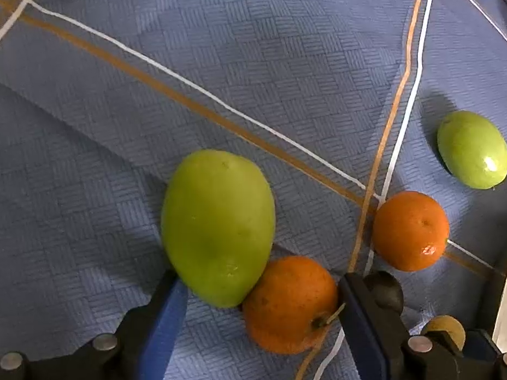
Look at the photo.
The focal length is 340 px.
If the green apple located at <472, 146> gets towed away from the middle of the image, which side goes first, left or right?
Right
Which of the green apple or the large green fruit located at <217, 210> could the wrist camera touch with a shorter straight move?
The large green fruit
Scanning the photo from top to bottom, do you reach the small orange located at <293, 299> after the large green fruit located at <217, 210>?
Yes
Looking from the camera, should the label 'the green apple is on the left of the small orange located at <293, 299>' be rejected?
Yes
If a horizontal line sweeps down the photo from its top edge, which would it touch first, the green apple or the large green fruit located at <217, 210>?
The green apple
Pulled directly away from the camera, would the green apple lead the way ahead of the large green fruit located at <217, 210>?
Yes
